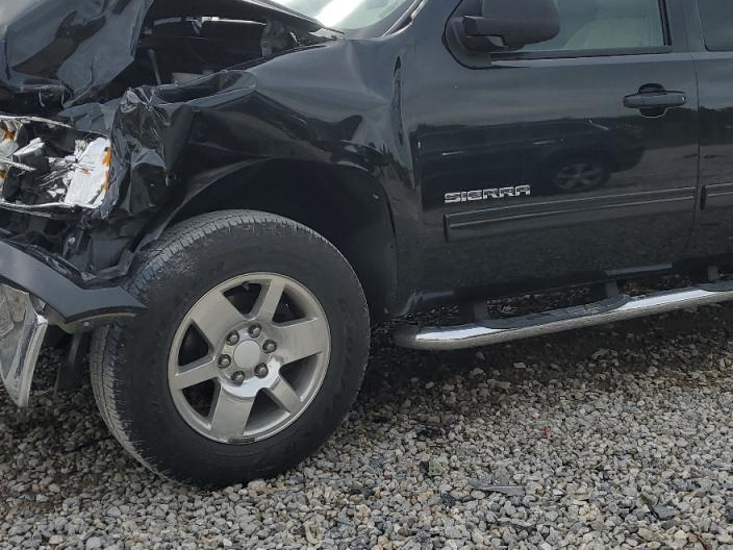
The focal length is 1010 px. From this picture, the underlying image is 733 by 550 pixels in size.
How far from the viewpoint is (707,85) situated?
387cm

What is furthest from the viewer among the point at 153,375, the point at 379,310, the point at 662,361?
the point at 662,361

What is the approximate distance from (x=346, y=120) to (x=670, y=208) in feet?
4.75

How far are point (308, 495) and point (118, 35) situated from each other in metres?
1.50

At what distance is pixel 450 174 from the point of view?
3401 millimetres

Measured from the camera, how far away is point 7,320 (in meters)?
2.90

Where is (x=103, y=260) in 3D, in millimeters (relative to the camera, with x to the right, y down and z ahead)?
(-737, -43, 2925)

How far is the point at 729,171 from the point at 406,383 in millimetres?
1567

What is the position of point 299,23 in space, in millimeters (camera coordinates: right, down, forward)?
(-215, -809, 3235)

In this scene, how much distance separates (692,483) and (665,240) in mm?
1076

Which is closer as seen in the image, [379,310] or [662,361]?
[379,310]

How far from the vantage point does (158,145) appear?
2.90 meters

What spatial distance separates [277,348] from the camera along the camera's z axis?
3178mm

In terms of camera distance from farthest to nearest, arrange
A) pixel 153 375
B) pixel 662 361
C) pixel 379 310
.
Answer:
pixel 662 361
pixel 379 310
pixel 153 375

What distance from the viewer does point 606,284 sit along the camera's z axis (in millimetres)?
3980

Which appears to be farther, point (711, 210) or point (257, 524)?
point (711, 210)

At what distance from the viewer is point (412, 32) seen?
3359 mm

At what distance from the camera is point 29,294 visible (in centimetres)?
280

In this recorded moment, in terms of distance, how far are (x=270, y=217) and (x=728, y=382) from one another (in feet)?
7.08

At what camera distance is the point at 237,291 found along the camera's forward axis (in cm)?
318

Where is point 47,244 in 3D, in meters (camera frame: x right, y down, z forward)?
(-0.90, -0.09, 2.96)

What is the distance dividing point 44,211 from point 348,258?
1.04 m
